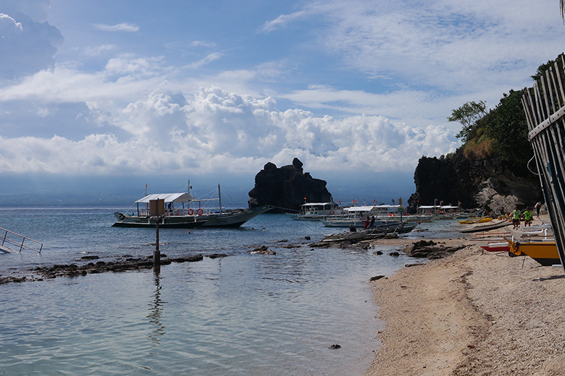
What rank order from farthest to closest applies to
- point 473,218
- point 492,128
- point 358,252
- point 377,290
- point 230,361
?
point 473,218
point 492,128
point 358,252
point 377,290
point 230,361

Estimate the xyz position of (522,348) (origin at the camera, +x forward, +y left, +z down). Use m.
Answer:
(9.42, -4.57, 3.07)

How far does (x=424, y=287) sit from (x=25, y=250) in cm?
3612

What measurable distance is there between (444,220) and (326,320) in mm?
66641

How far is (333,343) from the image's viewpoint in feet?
41.3

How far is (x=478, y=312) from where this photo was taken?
13829mm

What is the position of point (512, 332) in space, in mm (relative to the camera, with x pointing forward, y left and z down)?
(10839, -5031, 3180)

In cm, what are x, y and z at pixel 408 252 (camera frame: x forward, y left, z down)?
(3429, -870, 451)

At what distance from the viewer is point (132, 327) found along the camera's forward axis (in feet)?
50.1

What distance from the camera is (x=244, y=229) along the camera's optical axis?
71.2 meters

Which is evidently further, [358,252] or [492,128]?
[492,128]

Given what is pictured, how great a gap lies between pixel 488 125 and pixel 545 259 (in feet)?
165

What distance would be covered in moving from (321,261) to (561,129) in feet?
93.4

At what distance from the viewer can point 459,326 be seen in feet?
42.1

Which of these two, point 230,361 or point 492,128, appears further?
point 492,128

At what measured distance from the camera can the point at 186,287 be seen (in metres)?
23.0

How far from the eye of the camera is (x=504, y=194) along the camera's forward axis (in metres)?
63.3

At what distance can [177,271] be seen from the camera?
94.0ft

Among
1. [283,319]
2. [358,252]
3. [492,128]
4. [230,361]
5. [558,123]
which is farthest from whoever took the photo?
[492,128]

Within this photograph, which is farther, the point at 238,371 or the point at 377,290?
the point at 377,290

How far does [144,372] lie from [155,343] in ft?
7.85

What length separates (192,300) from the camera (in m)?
19.4

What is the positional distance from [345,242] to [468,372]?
33954 millimetres
